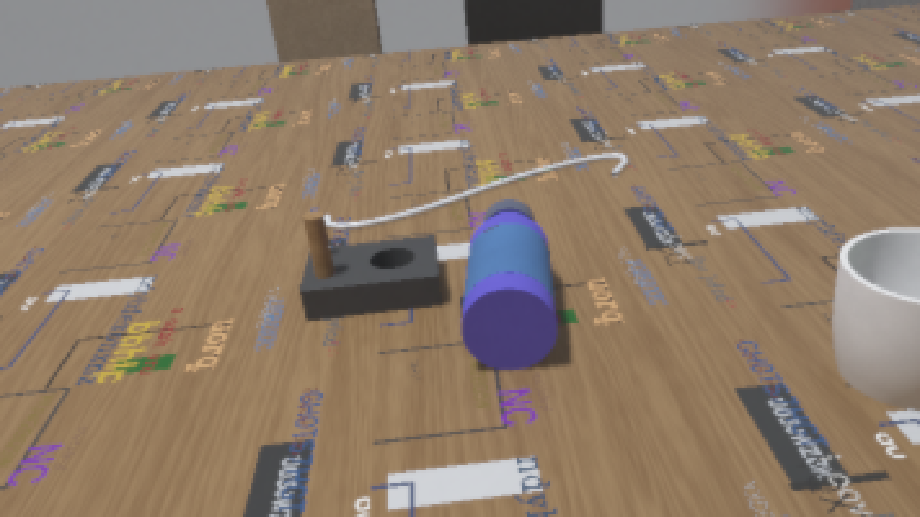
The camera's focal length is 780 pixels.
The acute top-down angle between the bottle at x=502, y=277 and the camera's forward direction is 6 degrees.
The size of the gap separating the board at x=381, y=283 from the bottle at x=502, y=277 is 15 millimeters.
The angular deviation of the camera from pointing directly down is 64 degrees.
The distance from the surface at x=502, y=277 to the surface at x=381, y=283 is 84 millimeters.
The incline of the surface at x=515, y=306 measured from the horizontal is 90 degrees.
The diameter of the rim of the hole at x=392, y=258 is 25 millimeters.
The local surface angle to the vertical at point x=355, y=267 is 90 degrees.
